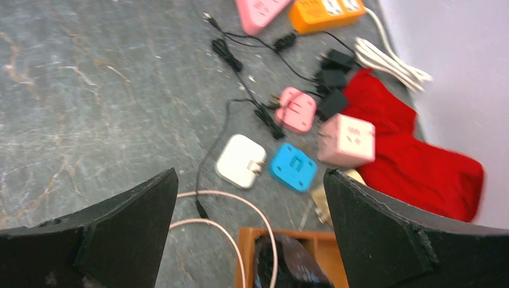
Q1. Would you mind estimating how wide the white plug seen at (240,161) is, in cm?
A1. ~5.9 centimeters

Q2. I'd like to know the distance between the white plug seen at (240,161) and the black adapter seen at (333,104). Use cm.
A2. ~17.9 centimeters

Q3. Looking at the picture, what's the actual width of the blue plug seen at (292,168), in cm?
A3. ~6.8 centimeters

